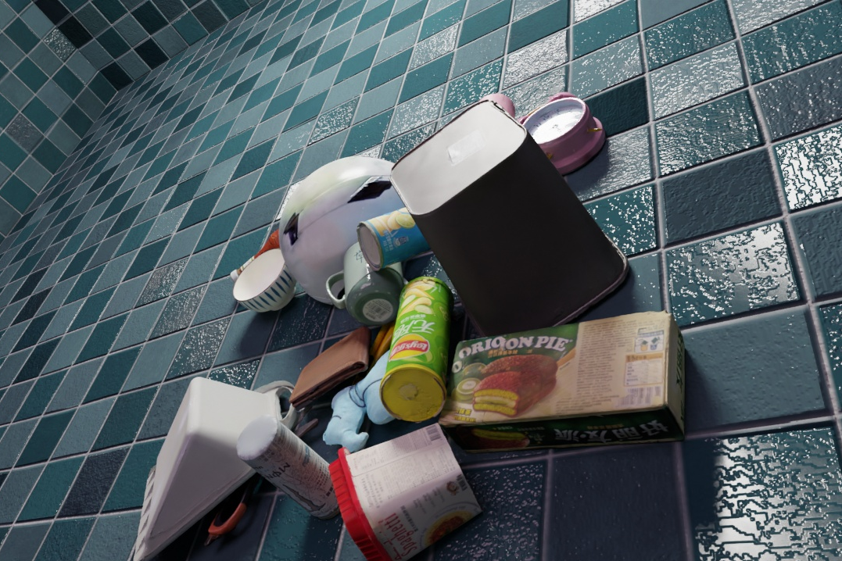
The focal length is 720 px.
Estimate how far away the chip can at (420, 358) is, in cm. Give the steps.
Opposite edges: (420, 276), (411, 422)
Real size across the view ≈ 17.3 cm
Size in the image = √((420 − 411)² + (422 − 276)²) = 146 px
Distance = focal length × real size / size in the image = 720 × 17.3 / 146 = 85.3 cm
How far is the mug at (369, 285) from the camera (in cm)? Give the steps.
Opposite edges: (327, 279), (396, 314)
Real size across the view ≈ 11.0 cm
Size in the image = √((396 − 327)² + (314 − 279)²) = 77 px
Distance = focal length × real size / size in the image = 720 × 11.0 / 77 = 102.9 cm
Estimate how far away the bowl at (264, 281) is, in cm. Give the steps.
Opposite edges: (267, 250), (267, 312)
Real size across the view ≈ 10.5 cm
Size in the image = 312 − 250 = 62 px
Distance = focal length × real size / size in the image = 720 × 10.5 / 62 = 121.9 cm
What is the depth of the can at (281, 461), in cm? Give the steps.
Opposite edges: (241, 431), (338, 512)
Real size across the view ≈ 14.5 cm
Size in the image = √((338 − 241)² + (512 − 431)²) = 126 px
Distance = focal length × real size / size in the image = 720 × 14.5 / 126 = 82.9 cm
